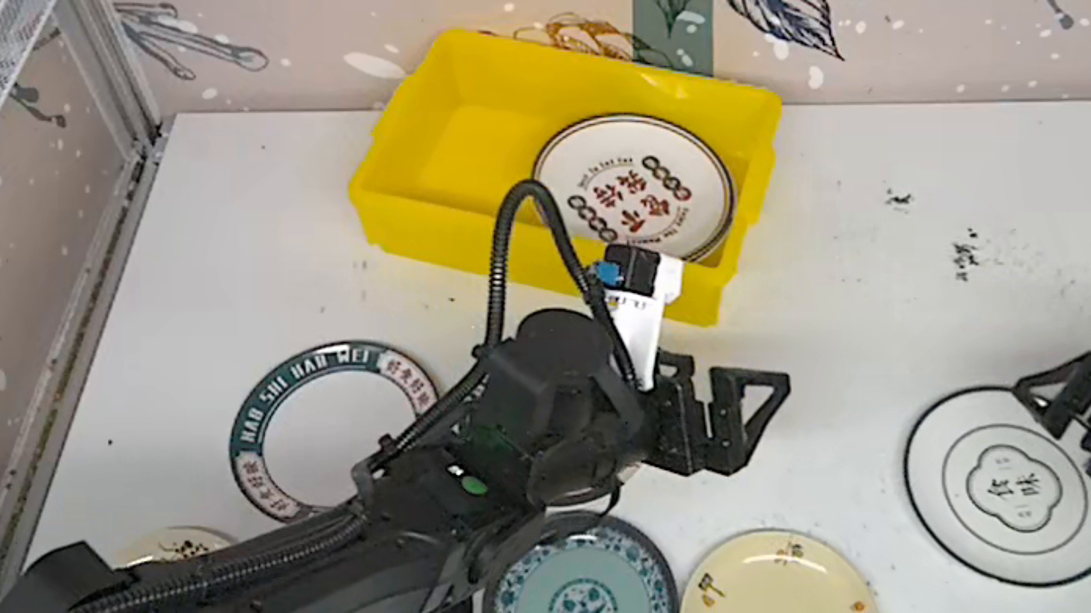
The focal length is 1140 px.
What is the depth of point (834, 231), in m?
1.138
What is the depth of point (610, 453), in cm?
71.9
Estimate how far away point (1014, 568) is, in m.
0.894
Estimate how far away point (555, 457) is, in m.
0.689
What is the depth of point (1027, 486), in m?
0.956
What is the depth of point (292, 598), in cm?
51.1
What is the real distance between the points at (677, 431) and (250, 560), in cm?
29.5
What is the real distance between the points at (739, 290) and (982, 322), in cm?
23.6
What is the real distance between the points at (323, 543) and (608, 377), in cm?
18.4
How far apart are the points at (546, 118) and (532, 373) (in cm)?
62.1
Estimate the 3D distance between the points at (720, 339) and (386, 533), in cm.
54.9
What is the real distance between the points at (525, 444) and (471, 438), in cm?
4.4
